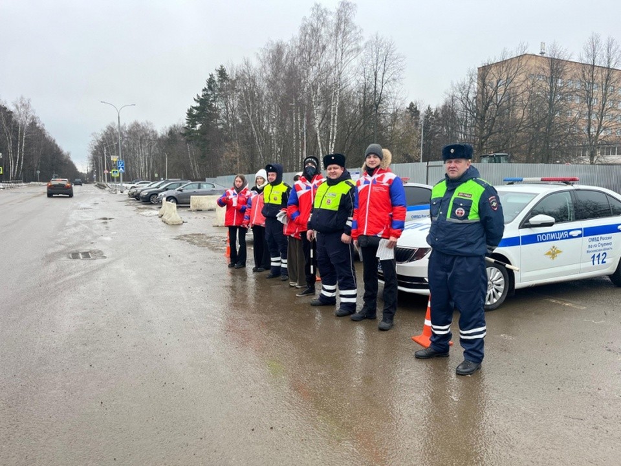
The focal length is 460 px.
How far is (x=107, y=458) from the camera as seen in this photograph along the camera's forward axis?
9.50 feet

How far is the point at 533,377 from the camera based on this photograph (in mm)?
4078

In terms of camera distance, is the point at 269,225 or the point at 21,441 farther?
the point at 269,225

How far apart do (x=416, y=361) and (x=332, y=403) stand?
119cm

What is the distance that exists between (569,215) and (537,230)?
757 mm

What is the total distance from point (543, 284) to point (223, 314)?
4588mm

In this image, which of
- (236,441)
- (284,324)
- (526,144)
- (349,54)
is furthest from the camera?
(526,144)

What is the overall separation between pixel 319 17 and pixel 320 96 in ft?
19.0

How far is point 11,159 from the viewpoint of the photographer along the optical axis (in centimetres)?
7831

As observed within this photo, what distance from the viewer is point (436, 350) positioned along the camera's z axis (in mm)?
4504

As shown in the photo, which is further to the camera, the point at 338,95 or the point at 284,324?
the point at 338,95

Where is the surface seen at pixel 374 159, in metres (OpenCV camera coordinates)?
(0.76, -0.86, 5.36)

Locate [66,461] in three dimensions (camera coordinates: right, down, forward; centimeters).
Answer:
(-154, 144, 287)

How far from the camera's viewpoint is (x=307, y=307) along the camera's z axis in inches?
251

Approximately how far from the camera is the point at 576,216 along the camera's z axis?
6.54 metres

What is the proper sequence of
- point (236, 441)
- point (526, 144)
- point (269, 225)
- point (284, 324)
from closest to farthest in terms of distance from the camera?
point (236, 441)
point (284, 324)
point (269, 225)
point (526, 144)

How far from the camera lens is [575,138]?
41.7 m

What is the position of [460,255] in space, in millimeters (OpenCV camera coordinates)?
(1358, 208, 4133)

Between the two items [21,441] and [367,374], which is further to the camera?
[367,374]

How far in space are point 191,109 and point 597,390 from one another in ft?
222

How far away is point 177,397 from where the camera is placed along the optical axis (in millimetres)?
3727

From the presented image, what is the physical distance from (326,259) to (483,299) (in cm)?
242

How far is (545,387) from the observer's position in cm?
388
